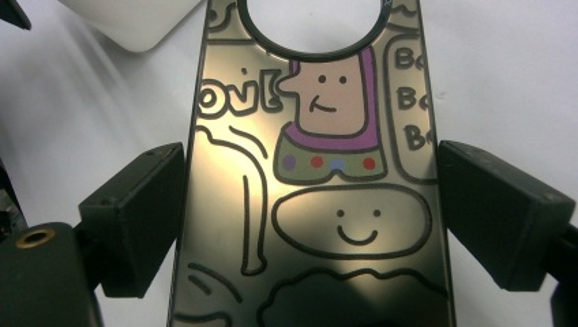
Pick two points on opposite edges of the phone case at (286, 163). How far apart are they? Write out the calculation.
True span ≈ 6.8 cm
Edge pixels: (188, 163), (435, 163)
Span in pixels = 435 - 188 = 247 px
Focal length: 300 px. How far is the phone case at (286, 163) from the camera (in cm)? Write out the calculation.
Depth = focal length × true span / span in pixels = 300 × 6.8 / 247 = 8.3 cm
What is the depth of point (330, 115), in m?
0.084
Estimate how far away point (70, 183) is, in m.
0.210
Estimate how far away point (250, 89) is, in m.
0.088
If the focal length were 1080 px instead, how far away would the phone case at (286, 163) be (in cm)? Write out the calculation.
Depth = focal length × true span / span in pixels = 1080 × 6.8 / 247 = 29.7 cm
